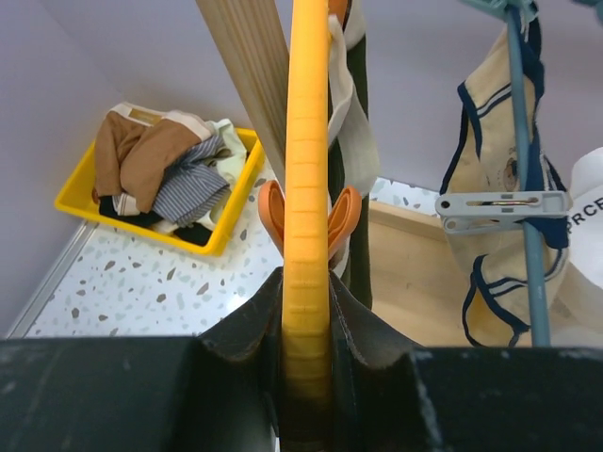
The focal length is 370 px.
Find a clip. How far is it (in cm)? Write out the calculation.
Pixel: (467, 214)
Edges: (502, 192), (503, 231)
Size in pixels = sqrt((503 - 502)^2 + (231 - 192)^2) = 39 px
Actual size ≈ 2.0 cm
Depth = focal length * actual size / size in pixels = 370 * 2.0 / 39 = 19.0 cm
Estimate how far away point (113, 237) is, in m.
0.730
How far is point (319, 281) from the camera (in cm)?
10.3
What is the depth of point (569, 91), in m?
0.362
